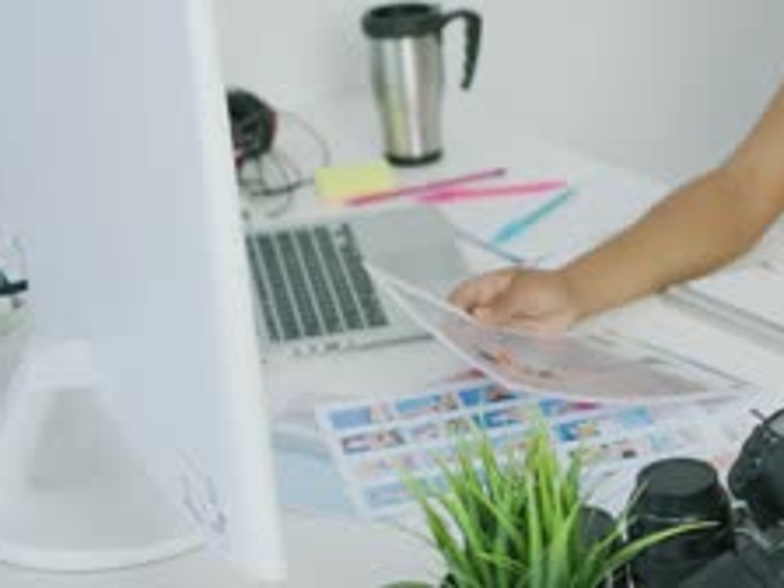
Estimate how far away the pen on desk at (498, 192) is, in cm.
219.5
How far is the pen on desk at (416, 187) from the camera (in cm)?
221.3
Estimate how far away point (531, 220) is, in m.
2.11
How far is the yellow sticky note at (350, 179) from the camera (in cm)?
221.3
